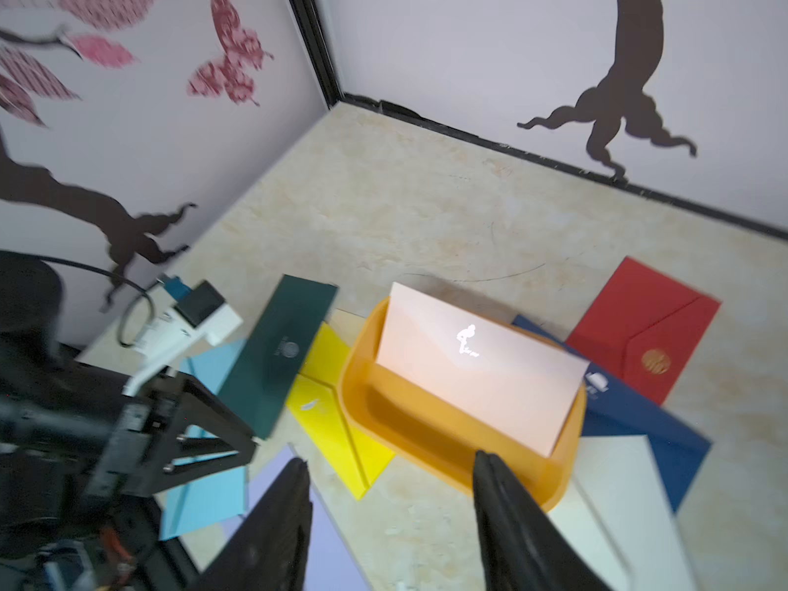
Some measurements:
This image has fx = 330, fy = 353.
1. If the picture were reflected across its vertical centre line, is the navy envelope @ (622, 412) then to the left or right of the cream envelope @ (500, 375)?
left
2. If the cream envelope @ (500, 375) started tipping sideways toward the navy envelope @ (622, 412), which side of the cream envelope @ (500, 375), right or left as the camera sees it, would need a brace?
right
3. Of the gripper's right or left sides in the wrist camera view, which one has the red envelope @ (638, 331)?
right
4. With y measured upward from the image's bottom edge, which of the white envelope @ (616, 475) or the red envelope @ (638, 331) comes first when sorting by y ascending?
the white envelope
